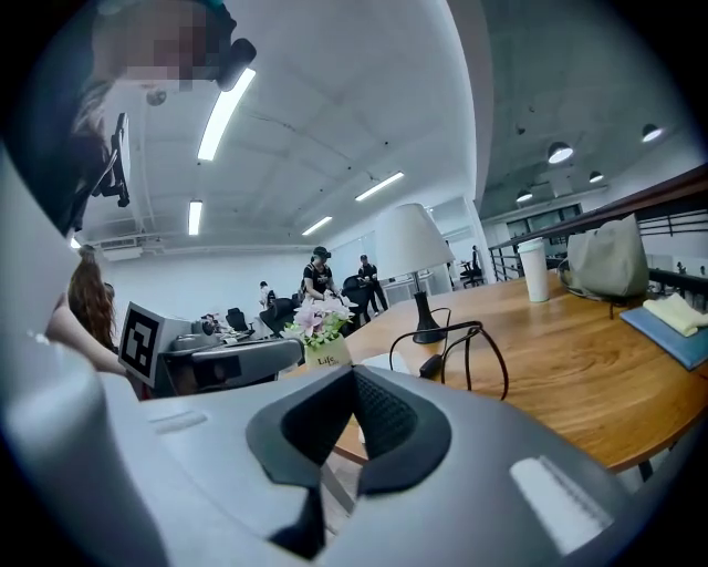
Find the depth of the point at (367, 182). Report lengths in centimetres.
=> about 414 centimetres
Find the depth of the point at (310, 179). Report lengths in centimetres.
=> about 360 centimetres
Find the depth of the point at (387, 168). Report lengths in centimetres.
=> about 371 centimetres
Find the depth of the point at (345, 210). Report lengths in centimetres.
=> about 521 centimetres
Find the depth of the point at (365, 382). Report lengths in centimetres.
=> about 9 centimetres
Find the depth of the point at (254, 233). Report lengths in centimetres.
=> about 447 centimetres
